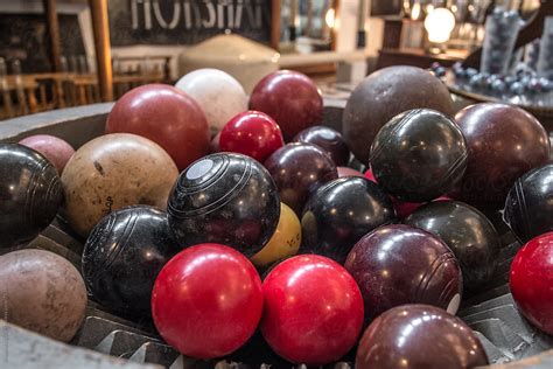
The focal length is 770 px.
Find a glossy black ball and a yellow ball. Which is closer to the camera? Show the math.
Glossy black ball: at (224, 203), depth: about 77.2 cm
Yellow ball: at (281, 239), depth: about 86.4 cm
Depths: 77.2 < 86.4
Closer: glossy black ball
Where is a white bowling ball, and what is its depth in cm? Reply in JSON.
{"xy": [215, 95], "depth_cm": 113.5}
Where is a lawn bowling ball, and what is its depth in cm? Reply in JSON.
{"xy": [114, 178], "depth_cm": 88.9}
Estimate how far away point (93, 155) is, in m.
0.898
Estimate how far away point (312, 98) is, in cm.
114.2
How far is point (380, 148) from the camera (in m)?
0.857
